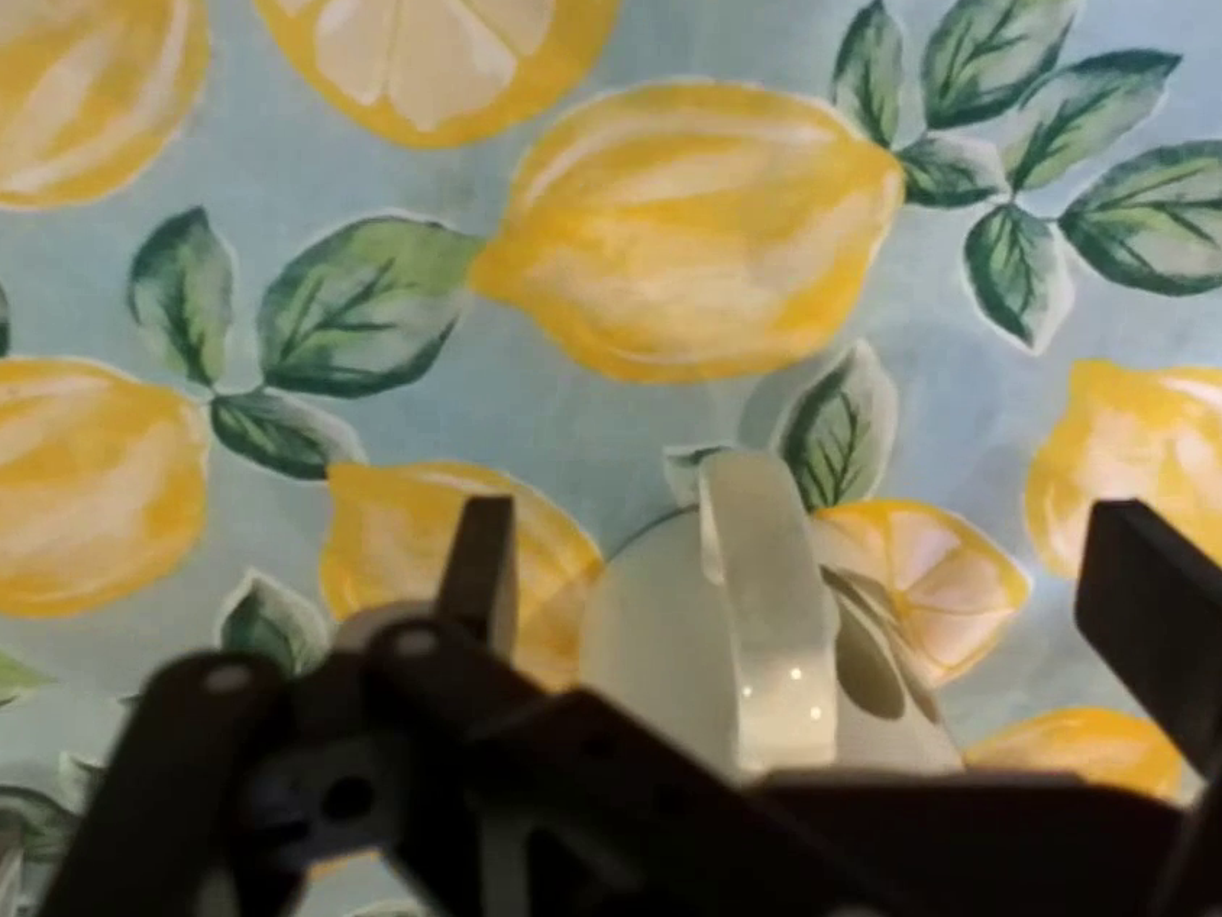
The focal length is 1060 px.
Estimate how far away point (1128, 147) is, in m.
0.218
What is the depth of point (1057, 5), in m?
0.205
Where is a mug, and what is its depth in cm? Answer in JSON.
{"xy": [753, 696], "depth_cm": 18.2}
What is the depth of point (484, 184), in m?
0.219
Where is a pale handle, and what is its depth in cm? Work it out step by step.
Pixel: (753, 522)
Endpoints: (729, 616), (832, 598)
Size in the image = √((832 − 729)² + (616 − 598)²) = 105 px
Real size ≈ 1.8 cm
Distance = focal length × real size ÷ size in the image = 1060 × 1.8 ÷ 105 = 18.2 cm
